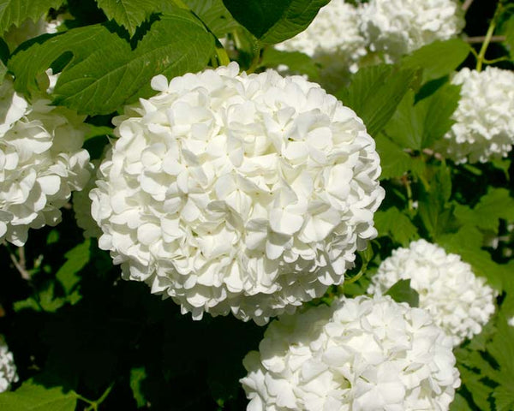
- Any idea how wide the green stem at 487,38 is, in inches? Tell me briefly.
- 0.1 inches, roughly.
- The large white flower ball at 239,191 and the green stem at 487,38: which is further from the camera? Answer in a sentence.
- That's the green stem.
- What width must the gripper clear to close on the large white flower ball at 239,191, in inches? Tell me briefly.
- Probably around 3.2 inches.
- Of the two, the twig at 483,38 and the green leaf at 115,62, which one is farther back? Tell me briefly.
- Probably the twig.
